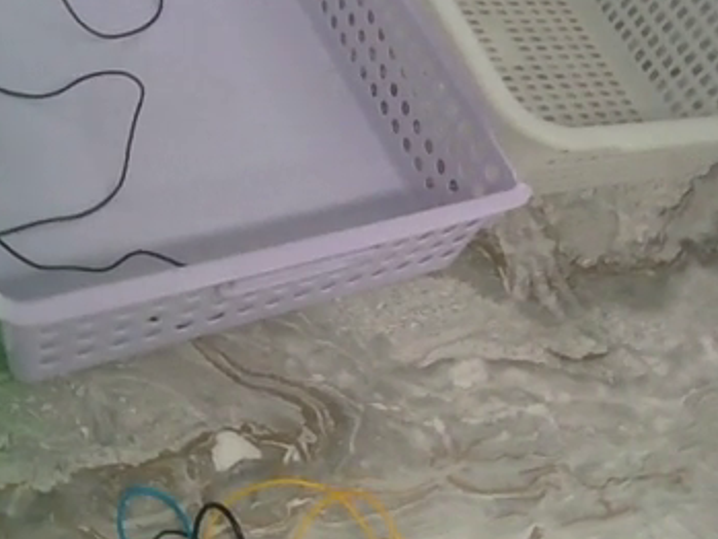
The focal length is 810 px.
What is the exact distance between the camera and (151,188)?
42.8 centimetres

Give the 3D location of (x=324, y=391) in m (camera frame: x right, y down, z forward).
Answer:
(-0.017, 0.060, 0.395)

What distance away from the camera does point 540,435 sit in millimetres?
418

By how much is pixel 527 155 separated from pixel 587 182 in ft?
0.33

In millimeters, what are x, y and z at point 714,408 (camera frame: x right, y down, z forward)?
(209, 81, 464)

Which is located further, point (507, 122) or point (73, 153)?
point (73, 153)

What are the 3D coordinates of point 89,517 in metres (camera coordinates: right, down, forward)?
(-0.111, 0.102, 0.332)

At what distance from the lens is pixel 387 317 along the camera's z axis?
1.412ft

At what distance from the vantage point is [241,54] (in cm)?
50.0

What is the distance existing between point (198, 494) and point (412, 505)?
3.90 inches

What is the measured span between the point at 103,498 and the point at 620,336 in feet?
0.98

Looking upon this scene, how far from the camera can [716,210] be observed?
56.4cm

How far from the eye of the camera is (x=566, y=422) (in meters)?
0.43

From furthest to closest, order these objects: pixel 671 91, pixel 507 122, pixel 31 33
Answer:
pixel 671 91, pixel 31 33, pixel 507 122

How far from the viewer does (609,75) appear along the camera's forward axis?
60.5 cm

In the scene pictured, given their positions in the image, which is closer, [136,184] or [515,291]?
[136,184]

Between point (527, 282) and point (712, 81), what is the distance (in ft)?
0.72

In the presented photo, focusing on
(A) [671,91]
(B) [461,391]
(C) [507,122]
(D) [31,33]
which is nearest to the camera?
(C) [507,122]

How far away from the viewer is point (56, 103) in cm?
43.8

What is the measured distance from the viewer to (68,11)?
47.6cm

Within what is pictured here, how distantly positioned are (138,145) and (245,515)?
0.21m

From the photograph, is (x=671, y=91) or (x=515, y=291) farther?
(x=671, y=91)

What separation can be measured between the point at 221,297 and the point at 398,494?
0.407 ft
